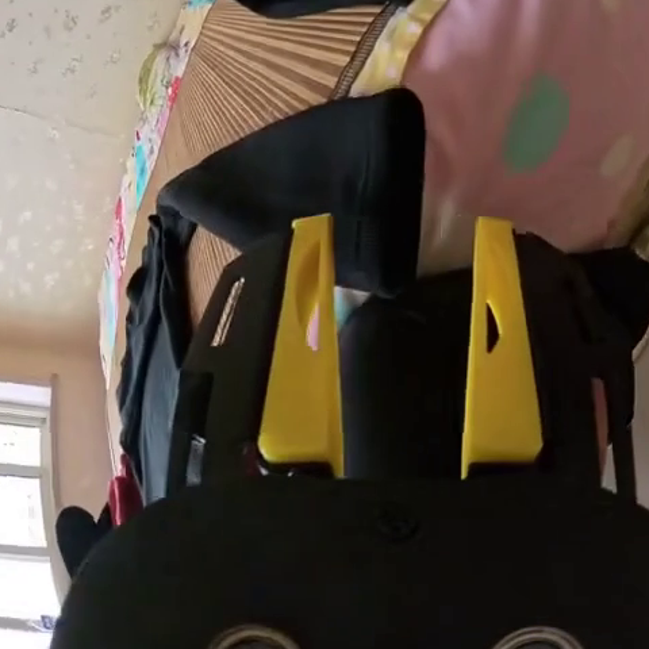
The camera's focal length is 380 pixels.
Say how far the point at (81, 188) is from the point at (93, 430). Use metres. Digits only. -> 1.228
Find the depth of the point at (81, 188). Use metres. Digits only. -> 1.595
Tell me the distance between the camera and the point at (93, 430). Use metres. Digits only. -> 1.886
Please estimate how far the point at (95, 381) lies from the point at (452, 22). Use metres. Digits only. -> 2.426
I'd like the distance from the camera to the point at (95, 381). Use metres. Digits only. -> 2.059
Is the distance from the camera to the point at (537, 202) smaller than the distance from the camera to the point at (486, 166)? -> no
